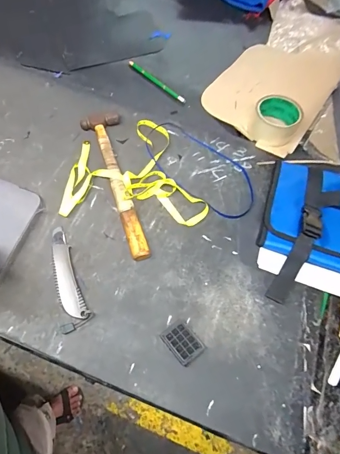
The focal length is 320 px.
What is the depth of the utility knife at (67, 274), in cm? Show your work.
Edges: (59, 226), (73, 331)
Real span across the line of sight ~ 16.6 cm
Span in pixels = sqrt((73 - 59)**2 + (331 - 226)**2) = 106 px
Distance from the camera = focal length * real span / span in pixels = 320 * 16.6 / 106 = 50.1 cm
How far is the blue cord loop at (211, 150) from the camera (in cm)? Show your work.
Edges: (161, 124), (253, 206)
Real span across the line of sight ~ 23.0 cm
Span in pixels = sqrt((253 - 161)**2 + (206 - 124)**2) = 123 px
Distance from the camera = focal length * real span / span in pixels = 320 * 23.0 / 123 = 59.8 cm
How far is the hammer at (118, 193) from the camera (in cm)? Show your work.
Edges: (94, 115), (150, 256)
Real span across the line of sight ~ 27.3 cm
Span in pixels = sqrt((150 - 94)**2 + (256 - 115)**2) = 152 px
Distance from the camera = focal length * real span / span in pixels = 320 * 27.3 / 152 = 57.5 cm
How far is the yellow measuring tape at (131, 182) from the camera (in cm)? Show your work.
Edges: (60, 204), (208, 204)
Real span across the line of sight ~ 27.2 cm
Span in pixels = 208 - 60 = 148 px
Distance from the camera = focal length * real span / span in pixels = 320 * 27.2 / 148 = 58.8 cm
